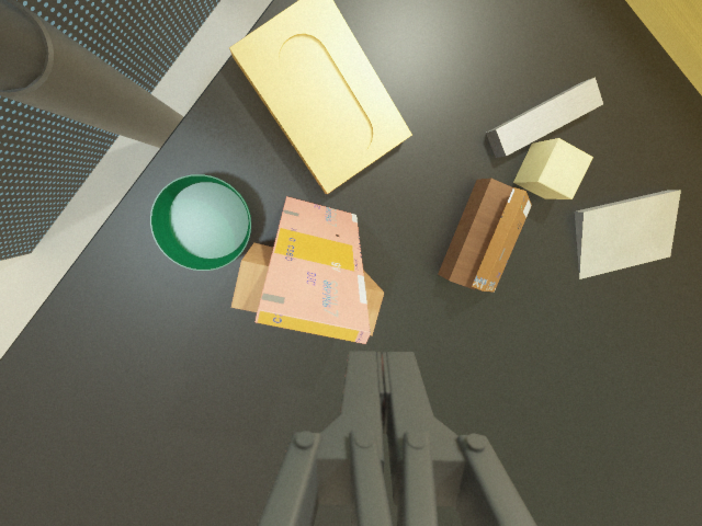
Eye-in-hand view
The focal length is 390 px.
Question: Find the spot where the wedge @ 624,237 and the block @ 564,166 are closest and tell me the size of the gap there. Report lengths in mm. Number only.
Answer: 48

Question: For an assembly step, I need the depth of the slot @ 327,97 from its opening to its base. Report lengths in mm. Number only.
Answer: 4

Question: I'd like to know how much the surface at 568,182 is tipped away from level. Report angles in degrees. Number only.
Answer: 0

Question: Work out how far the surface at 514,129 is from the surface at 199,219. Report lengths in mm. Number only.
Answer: 383

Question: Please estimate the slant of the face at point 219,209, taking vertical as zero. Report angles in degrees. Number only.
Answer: 90

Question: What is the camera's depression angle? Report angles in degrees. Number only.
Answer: 76

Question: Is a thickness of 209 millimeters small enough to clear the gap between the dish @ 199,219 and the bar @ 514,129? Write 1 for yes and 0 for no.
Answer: 1

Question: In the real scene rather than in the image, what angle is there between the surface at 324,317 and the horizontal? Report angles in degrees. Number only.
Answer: 66

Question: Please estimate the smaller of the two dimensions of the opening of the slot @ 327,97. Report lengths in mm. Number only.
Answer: 54

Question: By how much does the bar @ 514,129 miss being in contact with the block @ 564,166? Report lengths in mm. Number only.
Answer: 6

